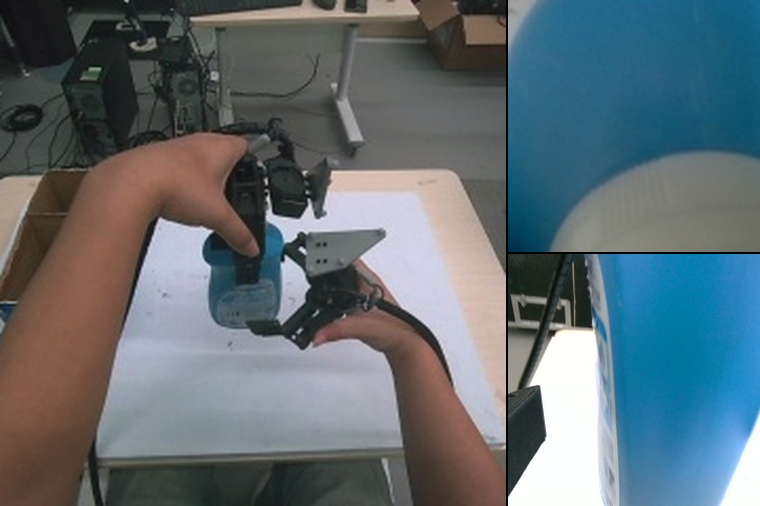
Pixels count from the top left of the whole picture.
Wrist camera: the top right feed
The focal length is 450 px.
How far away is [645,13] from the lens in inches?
2.90

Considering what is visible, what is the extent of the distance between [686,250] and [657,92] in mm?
27

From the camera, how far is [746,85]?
2.86 inches

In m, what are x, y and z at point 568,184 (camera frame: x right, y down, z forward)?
(-0.010, 0.009, 0.072)

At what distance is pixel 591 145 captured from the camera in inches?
2.81

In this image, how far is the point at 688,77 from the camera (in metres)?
0.07

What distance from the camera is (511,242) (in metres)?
0.08

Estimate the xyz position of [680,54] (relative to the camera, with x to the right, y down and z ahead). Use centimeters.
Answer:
(0.7, -1.2, 7.2)

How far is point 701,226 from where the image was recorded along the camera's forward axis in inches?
2.11

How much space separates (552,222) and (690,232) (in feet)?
0.09

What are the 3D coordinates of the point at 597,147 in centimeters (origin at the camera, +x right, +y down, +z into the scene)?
(-0.6, 0.3, 7.1)

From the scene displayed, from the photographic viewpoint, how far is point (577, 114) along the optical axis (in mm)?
72

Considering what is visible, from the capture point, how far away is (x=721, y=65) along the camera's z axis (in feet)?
0.24

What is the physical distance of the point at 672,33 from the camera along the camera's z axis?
0.07m
